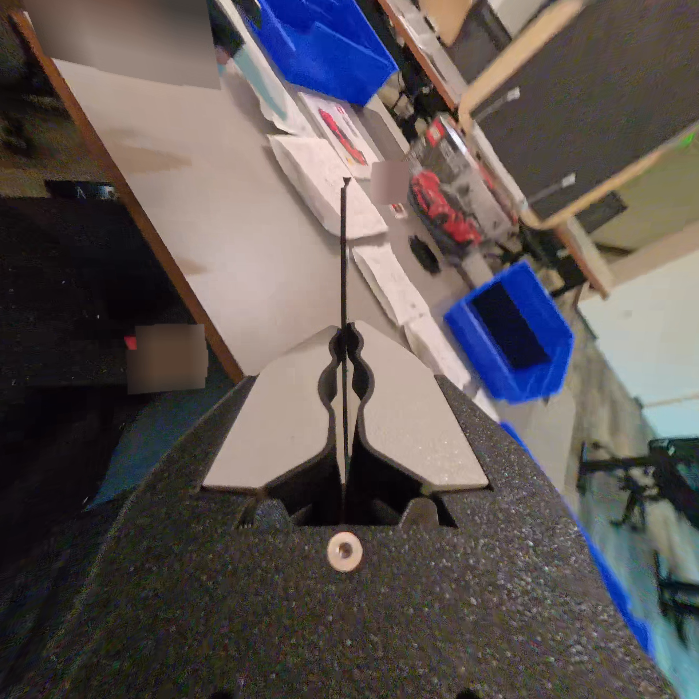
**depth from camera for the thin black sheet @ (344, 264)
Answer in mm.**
Around 150 millimetres.

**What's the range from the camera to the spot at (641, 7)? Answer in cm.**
I'd estimate 48.4 centimetres.

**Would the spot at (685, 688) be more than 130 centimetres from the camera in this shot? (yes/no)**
Yes

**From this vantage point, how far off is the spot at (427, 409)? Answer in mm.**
Maybe 82 millimetres.

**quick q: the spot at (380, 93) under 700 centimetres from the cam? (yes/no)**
Yes

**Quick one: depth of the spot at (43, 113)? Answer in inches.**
The depth is 37.3 inches.

